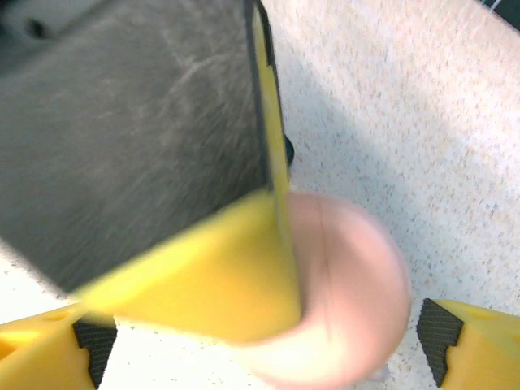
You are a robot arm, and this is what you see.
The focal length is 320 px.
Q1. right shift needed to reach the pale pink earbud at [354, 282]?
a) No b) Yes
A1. b)

